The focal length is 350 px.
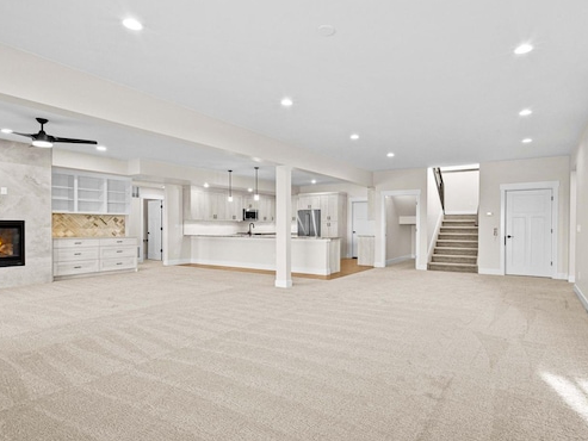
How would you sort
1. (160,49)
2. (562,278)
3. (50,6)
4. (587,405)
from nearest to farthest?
(587,405), (50,6), (160,49), (562,278)

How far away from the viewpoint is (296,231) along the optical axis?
13.1 m

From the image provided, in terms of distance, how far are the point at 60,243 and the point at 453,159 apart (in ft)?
29.7

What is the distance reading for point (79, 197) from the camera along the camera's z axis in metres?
8.68

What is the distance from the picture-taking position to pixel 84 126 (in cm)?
587

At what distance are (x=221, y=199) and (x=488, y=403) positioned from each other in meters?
10.2

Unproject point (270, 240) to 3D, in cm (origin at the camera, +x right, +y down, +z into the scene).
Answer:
(-63, 55, 942)

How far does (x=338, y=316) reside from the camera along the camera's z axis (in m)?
4.34

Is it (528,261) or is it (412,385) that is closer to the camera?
(412,385)

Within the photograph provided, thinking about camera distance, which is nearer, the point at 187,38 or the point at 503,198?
the point at 187,38

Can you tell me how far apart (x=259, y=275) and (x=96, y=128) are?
4.41 meters

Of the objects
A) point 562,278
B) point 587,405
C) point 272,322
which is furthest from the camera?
point 562,278

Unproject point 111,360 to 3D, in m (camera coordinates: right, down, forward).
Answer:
(-1.56, 1.20, 2.99)

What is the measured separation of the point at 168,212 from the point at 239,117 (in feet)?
20.8

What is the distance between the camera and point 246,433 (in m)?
1.90

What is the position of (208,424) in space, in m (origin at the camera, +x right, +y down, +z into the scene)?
(-0.49, 1.19, 1.99)

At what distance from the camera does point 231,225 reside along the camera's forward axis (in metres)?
12.4

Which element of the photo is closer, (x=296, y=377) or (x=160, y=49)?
(x=296, y=377)

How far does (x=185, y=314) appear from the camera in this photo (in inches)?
179

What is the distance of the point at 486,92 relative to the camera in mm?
4075

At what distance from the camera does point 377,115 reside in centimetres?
501

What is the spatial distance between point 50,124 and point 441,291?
7114 mm

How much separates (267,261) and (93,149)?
487 centimetres
